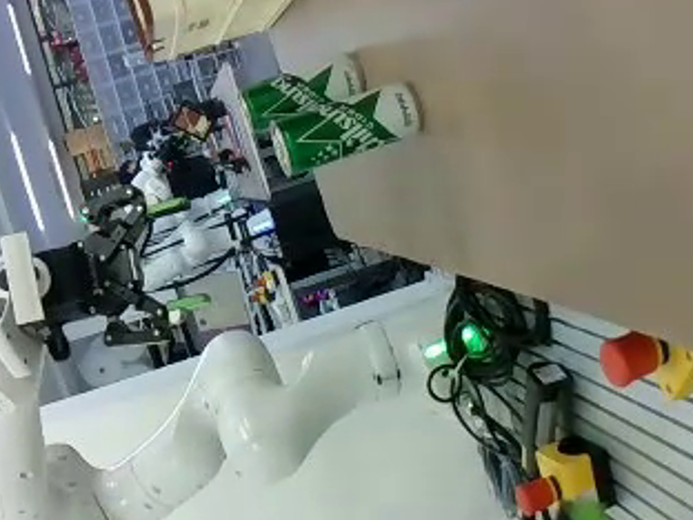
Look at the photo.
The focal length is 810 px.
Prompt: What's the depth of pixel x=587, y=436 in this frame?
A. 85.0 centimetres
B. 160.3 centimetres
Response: A

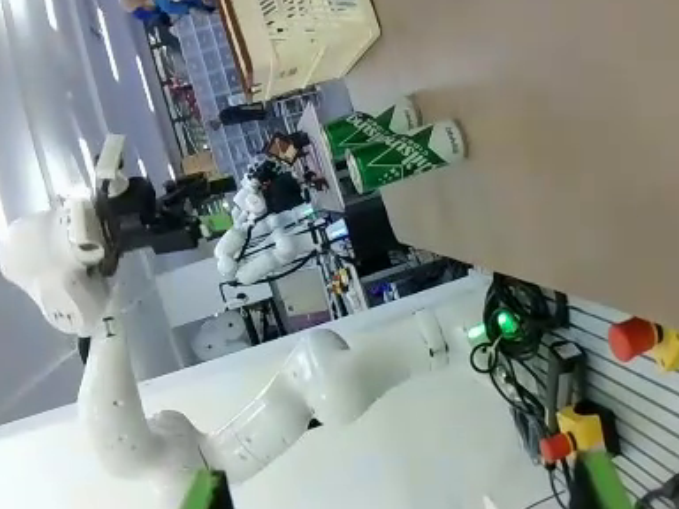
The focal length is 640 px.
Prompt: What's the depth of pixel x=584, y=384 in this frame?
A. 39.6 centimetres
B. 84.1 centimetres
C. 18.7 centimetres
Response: B

